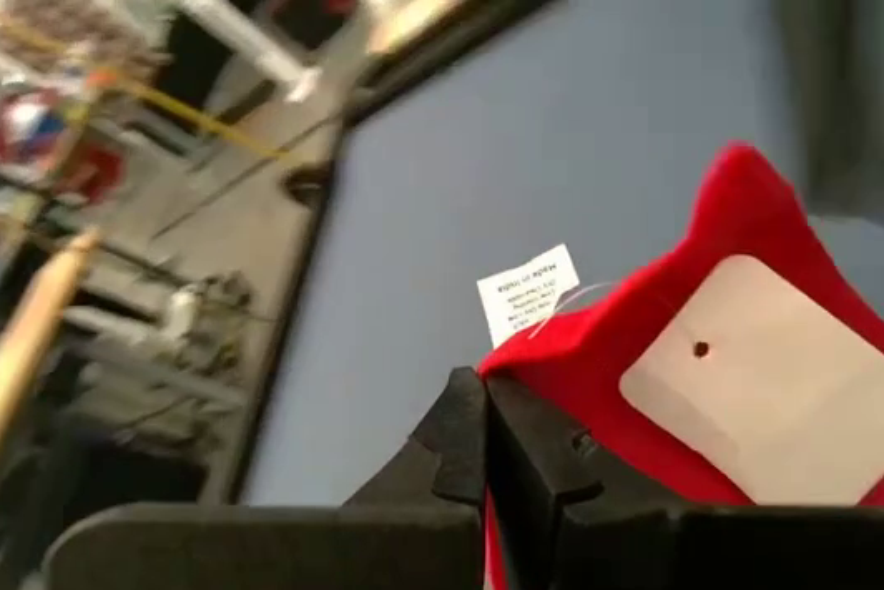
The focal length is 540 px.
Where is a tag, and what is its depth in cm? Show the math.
Position in the image: (758, 379)
Endpoints: (722, 471), (839, 320)
Apparent size = √((839 − 722)² + (471 − 320)²) = 191 px
Actual size ≈ 4.0 cm
Distance from the camera = focal length × actual size / apparent size = 540 × 4.0 / 191 = 11.3 cm
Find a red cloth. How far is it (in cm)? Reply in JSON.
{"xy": [570, 363], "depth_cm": 10.8}
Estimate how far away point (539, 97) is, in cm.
40.1
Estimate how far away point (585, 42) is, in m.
0.39
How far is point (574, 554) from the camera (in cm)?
6.0
